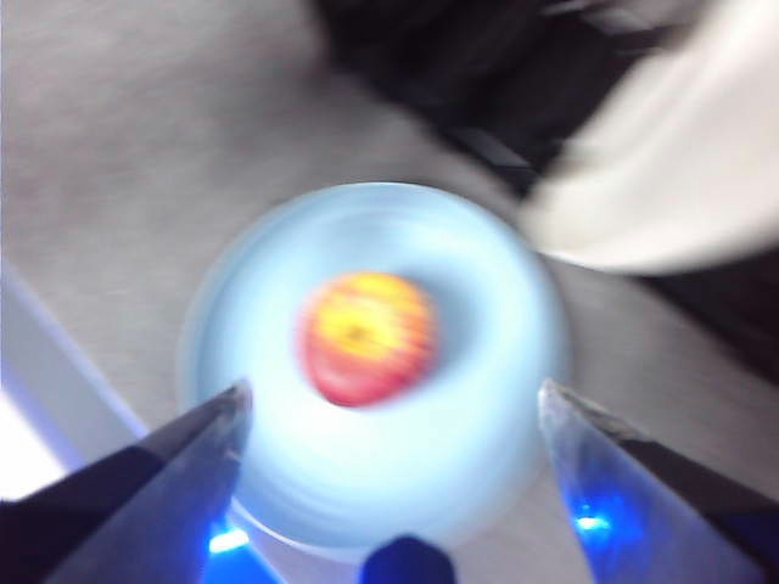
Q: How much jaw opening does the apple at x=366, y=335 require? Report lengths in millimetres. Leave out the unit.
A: 65
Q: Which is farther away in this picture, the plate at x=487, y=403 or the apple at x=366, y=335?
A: plate
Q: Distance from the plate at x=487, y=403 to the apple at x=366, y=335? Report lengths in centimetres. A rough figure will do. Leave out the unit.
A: 9
